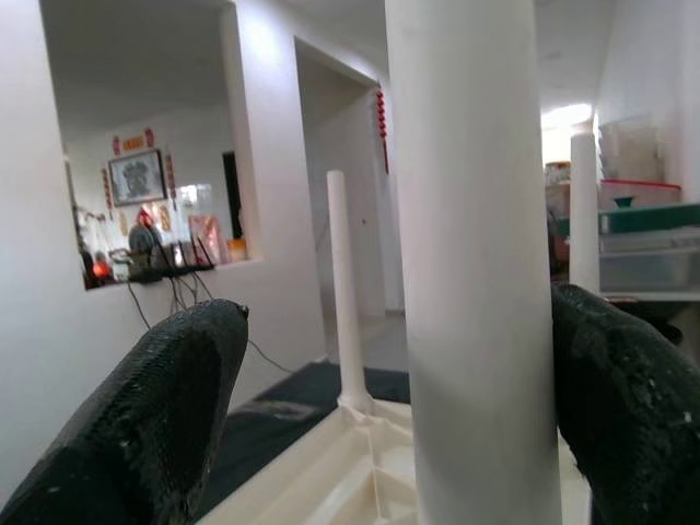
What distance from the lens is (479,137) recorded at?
7.6 cm

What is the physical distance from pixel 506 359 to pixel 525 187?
31mm

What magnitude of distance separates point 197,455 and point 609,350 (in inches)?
2.63

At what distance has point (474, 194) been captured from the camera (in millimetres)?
78

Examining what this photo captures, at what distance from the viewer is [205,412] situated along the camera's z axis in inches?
2.96

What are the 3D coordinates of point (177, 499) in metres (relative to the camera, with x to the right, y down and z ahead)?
(-0.025, 0.036, 0.066)

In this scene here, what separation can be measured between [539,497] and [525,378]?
0.077 feet

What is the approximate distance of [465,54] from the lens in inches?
2.97

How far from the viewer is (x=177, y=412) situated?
0.068 m

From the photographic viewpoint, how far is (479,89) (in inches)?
2.98

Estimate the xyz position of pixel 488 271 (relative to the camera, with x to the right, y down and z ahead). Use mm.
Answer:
(25, 2, 78)

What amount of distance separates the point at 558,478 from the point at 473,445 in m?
0.022

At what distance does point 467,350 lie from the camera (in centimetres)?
7.9

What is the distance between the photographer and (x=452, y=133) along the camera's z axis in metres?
0.078

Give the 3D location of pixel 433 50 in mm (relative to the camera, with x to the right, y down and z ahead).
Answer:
(15, -36, 77)

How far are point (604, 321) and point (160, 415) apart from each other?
7.1cm

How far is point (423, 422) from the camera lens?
8.6 cm

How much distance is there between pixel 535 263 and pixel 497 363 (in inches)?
0.76
